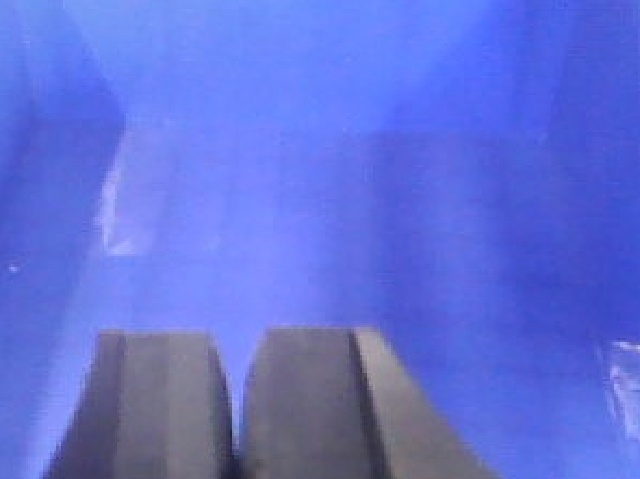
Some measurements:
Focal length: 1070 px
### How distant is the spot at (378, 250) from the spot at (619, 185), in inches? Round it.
5 inches

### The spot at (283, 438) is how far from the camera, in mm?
97 millimeters

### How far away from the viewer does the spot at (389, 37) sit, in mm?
608 millimeters

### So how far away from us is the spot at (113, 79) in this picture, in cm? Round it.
62 centimeters

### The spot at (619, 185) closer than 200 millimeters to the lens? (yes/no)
no

